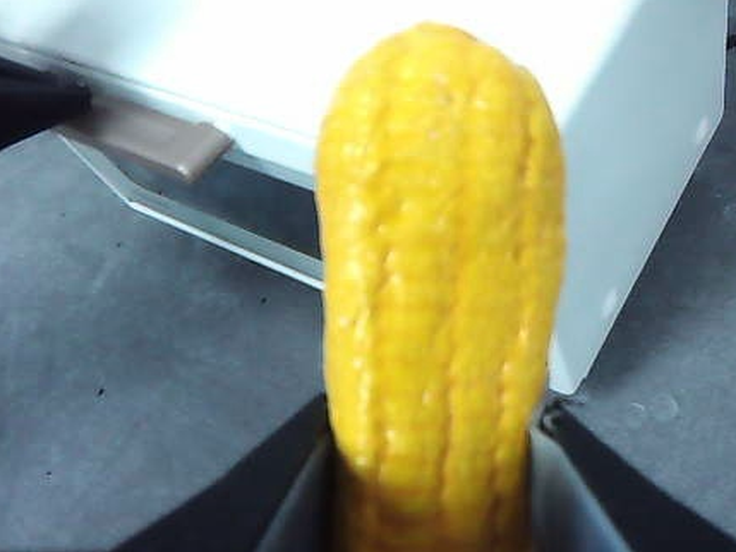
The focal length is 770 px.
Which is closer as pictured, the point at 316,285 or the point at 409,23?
the point at 409,23

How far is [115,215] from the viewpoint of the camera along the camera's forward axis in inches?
24.78

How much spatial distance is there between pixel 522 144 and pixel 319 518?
60 millimetres

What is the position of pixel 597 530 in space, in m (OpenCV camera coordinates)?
(0.027, 0.030, 0.089)

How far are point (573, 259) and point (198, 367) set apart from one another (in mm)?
289

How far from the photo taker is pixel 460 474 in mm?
108

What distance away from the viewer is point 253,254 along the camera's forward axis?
52.0 centimetres

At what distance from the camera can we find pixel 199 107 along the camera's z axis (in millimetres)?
344

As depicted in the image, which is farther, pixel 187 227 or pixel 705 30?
pixel 187 227

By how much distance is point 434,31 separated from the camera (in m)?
0.11

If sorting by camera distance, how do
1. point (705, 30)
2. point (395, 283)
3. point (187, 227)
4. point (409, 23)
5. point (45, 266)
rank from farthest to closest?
point (45, 266) → point (187, 227) → point (705, 30) → point (409, 23) → point (395, 283)

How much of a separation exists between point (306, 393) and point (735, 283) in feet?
0.86

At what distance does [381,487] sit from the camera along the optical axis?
0.11m

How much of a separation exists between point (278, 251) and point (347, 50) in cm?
18.7

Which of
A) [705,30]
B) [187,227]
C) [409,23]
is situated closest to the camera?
[409,23]

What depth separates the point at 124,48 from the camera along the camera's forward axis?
0.38m

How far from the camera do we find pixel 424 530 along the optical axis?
0.11 metres

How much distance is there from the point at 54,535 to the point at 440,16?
0.38 metres

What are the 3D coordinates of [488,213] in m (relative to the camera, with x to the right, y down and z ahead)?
(0.016, -0.009, 0.104)

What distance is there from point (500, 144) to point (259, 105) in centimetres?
23.5

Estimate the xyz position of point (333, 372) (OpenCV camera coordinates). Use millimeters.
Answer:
(-5, 14, 112)

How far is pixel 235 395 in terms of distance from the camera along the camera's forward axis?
499 mm

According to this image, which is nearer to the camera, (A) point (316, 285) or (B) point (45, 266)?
(A) point (316, 285)
